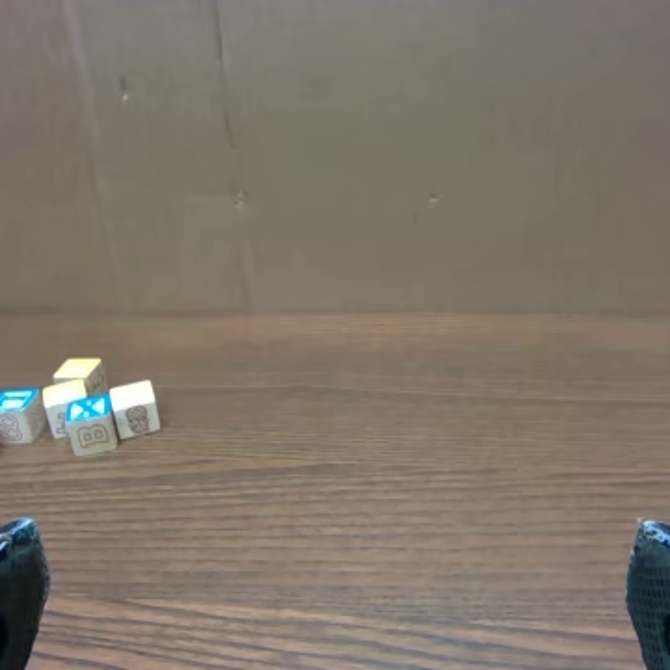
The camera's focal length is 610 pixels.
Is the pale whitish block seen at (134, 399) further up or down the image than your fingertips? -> up
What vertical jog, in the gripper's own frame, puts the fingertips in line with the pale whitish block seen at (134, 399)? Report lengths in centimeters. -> 15.8 cm down
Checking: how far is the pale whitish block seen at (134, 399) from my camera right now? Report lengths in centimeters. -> approximately 44.5 cm
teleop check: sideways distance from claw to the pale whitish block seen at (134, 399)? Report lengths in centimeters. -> 14.8 cm to the left
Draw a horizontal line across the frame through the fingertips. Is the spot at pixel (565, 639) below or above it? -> below
